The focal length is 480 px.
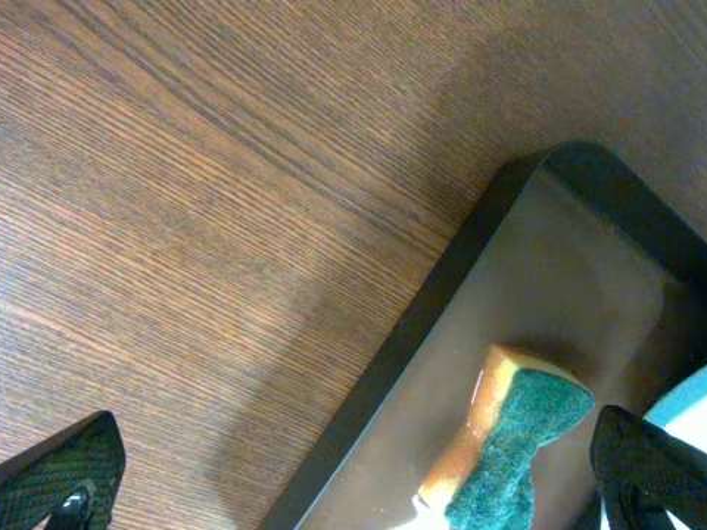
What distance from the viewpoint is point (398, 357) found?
0.210 metres

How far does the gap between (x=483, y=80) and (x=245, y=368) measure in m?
0.175

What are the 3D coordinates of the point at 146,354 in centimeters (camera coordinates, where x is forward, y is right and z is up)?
(21.2, -9.1, -3.9)

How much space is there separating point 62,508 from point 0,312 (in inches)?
5.86

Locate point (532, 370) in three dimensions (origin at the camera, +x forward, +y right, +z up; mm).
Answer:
(226, 86, -50)

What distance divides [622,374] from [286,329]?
19.7 centimetres

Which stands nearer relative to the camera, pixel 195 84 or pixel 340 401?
pixel 195 84

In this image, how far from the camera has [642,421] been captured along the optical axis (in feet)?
0.267

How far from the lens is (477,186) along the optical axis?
0.232 meters

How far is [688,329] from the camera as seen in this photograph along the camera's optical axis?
0.913ft

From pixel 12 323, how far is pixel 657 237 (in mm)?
299

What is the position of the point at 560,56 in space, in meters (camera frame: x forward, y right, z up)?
(0.228, 0.100, 0.101)

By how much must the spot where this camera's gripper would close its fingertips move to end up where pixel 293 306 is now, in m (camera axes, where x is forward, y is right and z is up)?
(0.128, -0.028, 0.014)

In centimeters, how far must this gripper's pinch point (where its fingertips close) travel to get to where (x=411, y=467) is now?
17.7

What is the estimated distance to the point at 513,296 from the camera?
0.246m

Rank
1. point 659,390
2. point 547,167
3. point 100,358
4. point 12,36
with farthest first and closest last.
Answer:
point 659,390, point 547,167, point 100,358, point 12,36

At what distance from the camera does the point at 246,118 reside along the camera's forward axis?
20.1 cm

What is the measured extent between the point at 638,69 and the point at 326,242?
0.182 m

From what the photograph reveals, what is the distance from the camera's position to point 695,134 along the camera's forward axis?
256 mm

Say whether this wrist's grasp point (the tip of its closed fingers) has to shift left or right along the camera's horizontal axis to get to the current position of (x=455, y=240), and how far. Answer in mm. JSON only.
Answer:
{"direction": "right", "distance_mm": 48}

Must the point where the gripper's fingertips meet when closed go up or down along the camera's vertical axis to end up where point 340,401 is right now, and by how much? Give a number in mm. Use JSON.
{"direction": "down", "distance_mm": 34}

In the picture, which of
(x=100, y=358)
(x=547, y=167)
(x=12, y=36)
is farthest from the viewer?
(x=547, y=167)

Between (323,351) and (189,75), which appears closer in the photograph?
(189,75)

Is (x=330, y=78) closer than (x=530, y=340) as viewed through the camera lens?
Yes

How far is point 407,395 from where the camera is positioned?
0.801 feet

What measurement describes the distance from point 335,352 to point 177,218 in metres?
0.095

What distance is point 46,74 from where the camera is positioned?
181mm
